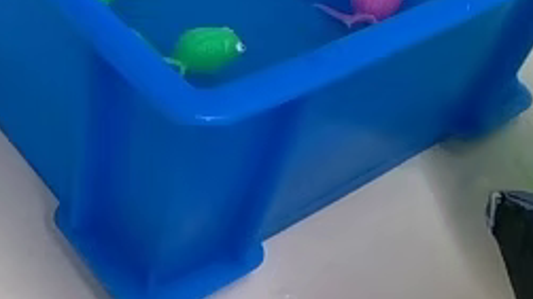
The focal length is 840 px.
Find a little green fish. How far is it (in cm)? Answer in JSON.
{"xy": [207, 51], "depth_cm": 28.8}
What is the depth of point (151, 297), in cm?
22.8
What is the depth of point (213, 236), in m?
0.226
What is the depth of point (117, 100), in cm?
19.9
